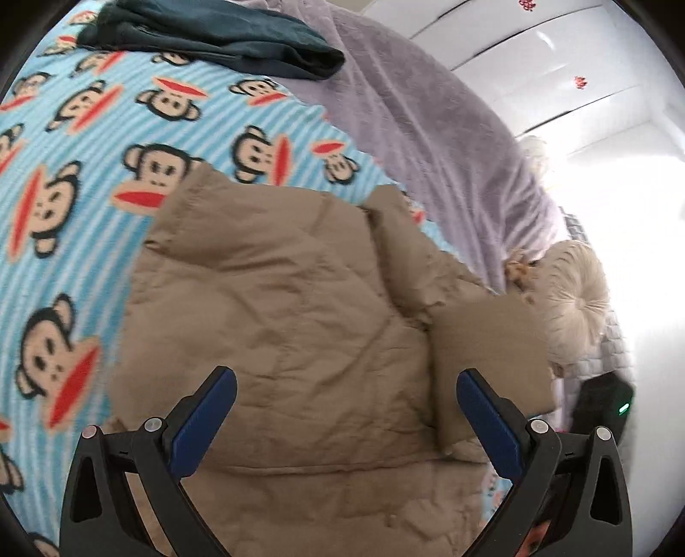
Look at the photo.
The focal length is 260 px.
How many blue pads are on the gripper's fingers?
There are two blue pads.
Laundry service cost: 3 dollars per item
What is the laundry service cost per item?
3 dollars
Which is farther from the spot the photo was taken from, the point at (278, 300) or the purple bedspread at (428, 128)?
The purple bedspread, I'd say.
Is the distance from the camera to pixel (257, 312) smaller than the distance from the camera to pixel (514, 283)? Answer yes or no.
Yes.
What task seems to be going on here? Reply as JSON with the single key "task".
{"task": "handling or folding a garment on a bed"}
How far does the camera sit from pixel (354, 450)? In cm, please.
I'd estimate 17.6cm.
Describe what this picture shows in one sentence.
A black gripper is held over a brown garment on a bed with a striped, monkey-patterned sheet, with a purple cover and a round cream cushion nearby.
